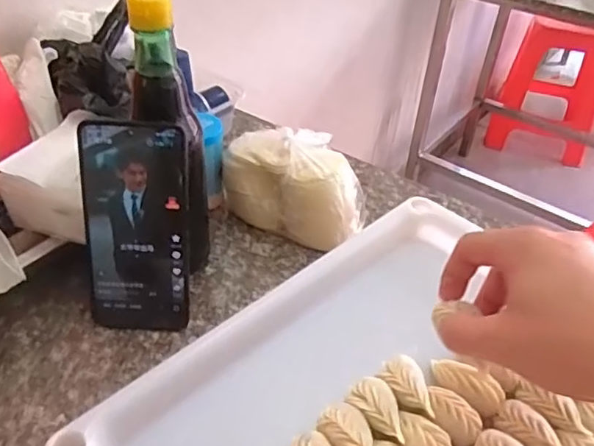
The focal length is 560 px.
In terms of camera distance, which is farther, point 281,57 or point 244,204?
point 281,57

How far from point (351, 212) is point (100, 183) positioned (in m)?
0.23

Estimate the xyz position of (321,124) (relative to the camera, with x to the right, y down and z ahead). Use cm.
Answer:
(5.5, -22.1, 125.0)

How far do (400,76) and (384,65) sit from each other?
0.381 feet

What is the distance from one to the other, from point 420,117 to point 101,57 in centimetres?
121.2

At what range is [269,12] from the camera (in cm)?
95.3

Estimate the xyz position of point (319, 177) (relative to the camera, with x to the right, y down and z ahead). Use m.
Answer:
(0.020, -0.041, 0.504)

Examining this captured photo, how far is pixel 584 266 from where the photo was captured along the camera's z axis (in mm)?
271

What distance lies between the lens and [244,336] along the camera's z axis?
40.6 cm

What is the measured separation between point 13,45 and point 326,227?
1.394ft

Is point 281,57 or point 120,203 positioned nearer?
point 120,203

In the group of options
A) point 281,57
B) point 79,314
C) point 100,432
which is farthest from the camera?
point 281,57

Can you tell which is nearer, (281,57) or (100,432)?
(100,432)

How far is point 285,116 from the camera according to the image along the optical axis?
45.01 inches

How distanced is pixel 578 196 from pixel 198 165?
1870 millimetres

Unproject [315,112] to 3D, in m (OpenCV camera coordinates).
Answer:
(0.039, -0.239, 1.216)

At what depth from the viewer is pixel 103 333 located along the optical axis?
446 mm

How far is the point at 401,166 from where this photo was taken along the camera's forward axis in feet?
5.57

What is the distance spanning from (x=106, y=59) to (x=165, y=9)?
0.16 metres

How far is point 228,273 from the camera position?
19.86 inches

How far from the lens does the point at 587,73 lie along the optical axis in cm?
202.5

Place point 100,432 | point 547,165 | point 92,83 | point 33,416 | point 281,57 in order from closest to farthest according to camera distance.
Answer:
1. point 100,432
2. point 33,416
3. point 92,83
4. point 281,57
5. point 547,165

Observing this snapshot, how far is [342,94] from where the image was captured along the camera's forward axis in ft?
4.19
